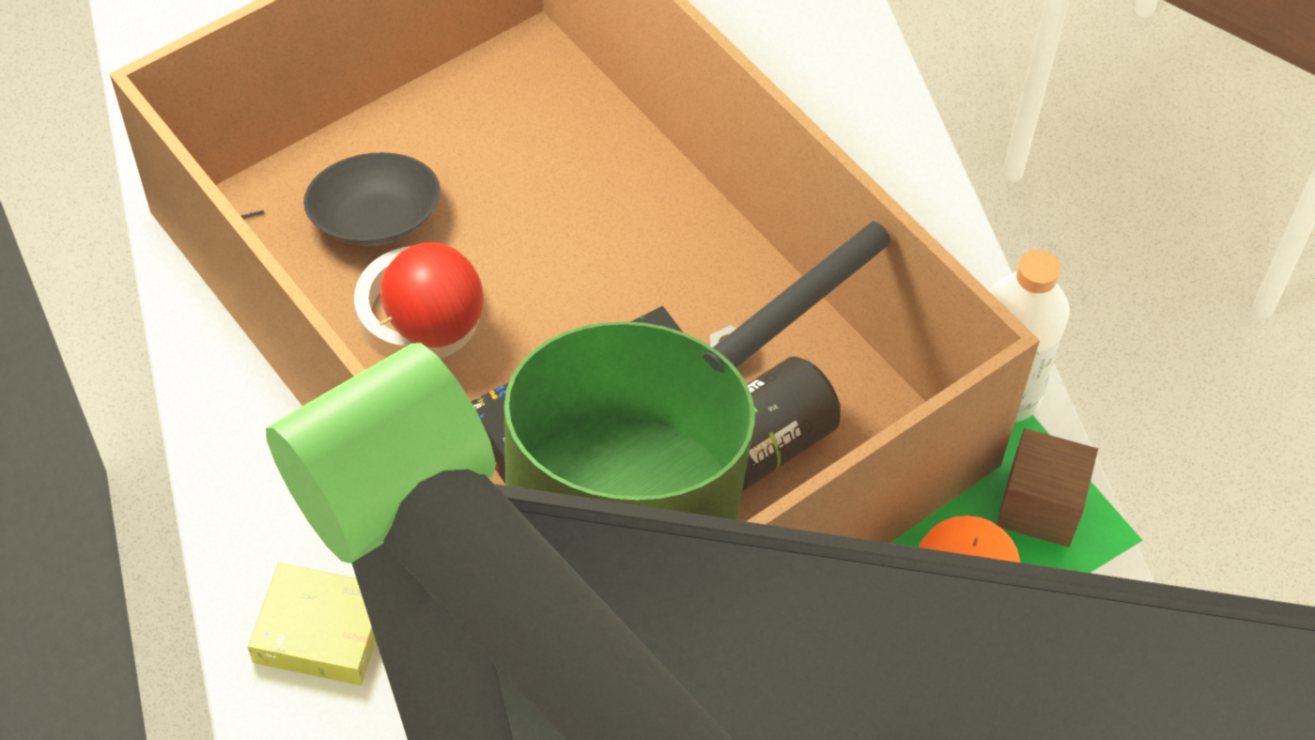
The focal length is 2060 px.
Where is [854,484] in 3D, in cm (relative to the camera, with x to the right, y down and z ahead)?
(13.4, 7.8, 140.3)

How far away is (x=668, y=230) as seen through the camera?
1.695 meters

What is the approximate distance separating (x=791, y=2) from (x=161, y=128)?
601mm

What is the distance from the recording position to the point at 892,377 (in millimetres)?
1619

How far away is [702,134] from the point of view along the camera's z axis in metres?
1.691

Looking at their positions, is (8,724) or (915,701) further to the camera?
(8,724)

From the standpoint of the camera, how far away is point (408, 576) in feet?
2.937

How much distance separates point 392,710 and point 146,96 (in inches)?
20.18

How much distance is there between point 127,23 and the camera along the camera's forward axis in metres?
1.813

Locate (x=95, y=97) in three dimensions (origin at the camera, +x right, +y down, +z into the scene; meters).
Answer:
(-0.781, -0.379, 2.860)

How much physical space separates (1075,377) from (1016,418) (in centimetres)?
106.9

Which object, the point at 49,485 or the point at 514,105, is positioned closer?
the point at 514,105

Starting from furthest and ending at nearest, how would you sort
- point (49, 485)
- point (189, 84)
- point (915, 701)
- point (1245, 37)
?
point (1245, 37), point (49, 485), point (189, 84), point (915, 701)

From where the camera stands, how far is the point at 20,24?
2.932 m

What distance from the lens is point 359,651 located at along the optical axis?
4.766 feet

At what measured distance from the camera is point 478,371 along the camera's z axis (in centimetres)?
161.3

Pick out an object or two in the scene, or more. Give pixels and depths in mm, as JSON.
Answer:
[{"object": "pot", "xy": [654, 403], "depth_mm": 1502}, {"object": "bowl", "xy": [372, 198], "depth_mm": 1701}]

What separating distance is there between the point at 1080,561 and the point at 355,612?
536 millimetres
